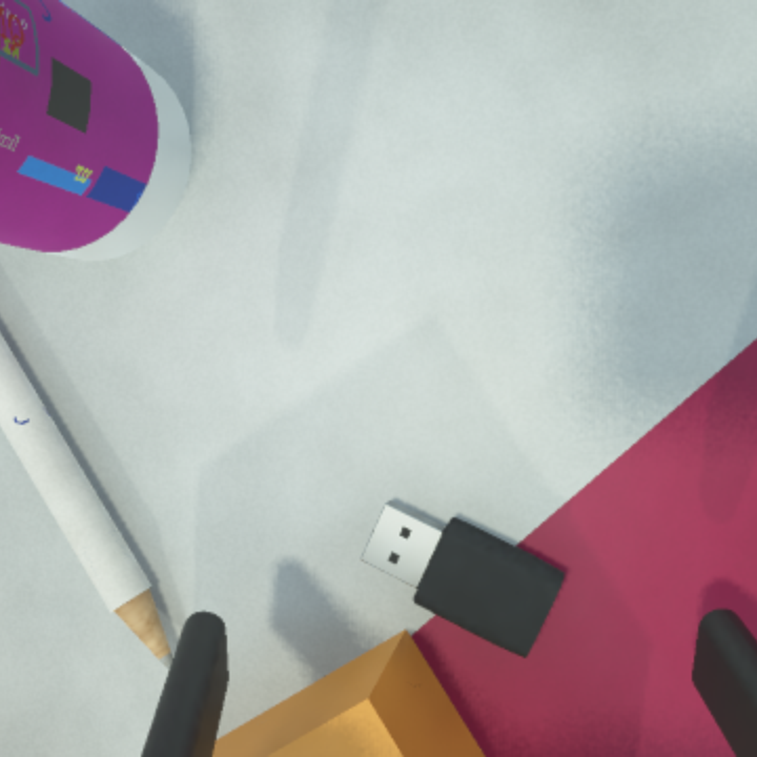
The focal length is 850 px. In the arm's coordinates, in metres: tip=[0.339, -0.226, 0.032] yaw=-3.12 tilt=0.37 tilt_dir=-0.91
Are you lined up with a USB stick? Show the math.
USB stick: pixel (465, 575)
Where the gripper would land: (469, 618)
Error right in the image ≈ -0.001 m
Error up in the image ≈ 0.007 m
Image right, in the arm's axes = (cos(yaw), sin(yaw)) = (cos(-3.12), sin(-3.12)) = (-1.000, -0.022)
Image up, in the arm's axes = (-sin(yaw), cos(yaw)) = (0.022, -1.000)
Move = error right · image right + error up · image up = -0.001 · (-1.000, -0.022) + 0.007 · (0.022, -1.000) = (0.001, -0.007) m
New position = tip + move = (0.339, -0.226) + (0.001, -0.007) = (0.340, -0.233) m
Distance to move = √(0.001² + (-0.007)²) = 0.007 m
Lined up (within 0.02 m)? 0.007 < 0.02, so yes
